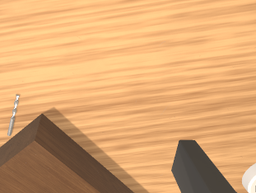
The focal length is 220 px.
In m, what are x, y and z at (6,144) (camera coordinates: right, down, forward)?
(-0.196, 0.078, 0.334)

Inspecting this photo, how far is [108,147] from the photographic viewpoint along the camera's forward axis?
38.3 centimetres

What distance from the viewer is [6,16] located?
0.254 meters

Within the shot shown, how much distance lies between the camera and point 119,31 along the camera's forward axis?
0.960ft

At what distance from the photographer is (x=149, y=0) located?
28.2 cm

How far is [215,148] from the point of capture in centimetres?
42.3

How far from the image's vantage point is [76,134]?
359mm

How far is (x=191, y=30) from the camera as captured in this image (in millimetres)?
311

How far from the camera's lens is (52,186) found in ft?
1.319

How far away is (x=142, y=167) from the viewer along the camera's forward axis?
1.371ft
